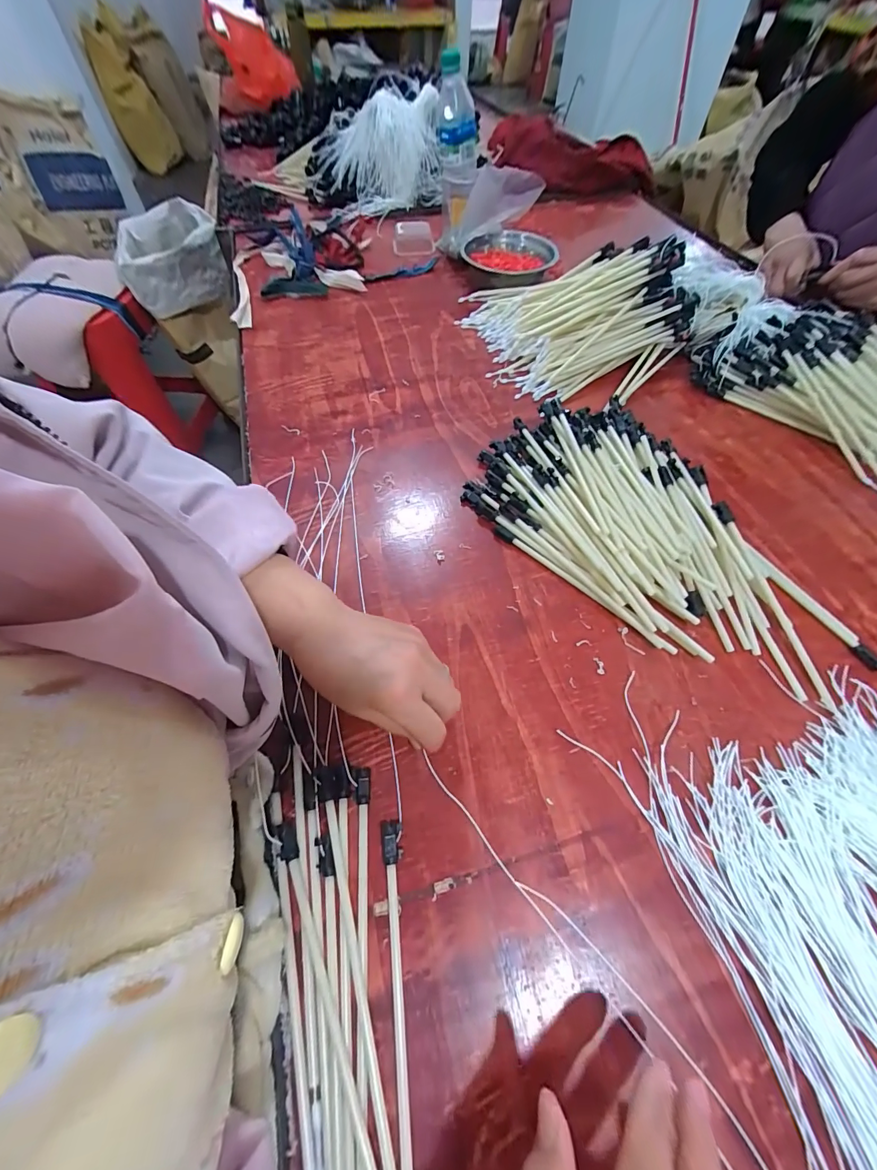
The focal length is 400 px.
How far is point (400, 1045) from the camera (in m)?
0.214
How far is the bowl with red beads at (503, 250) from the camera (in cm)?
70.6
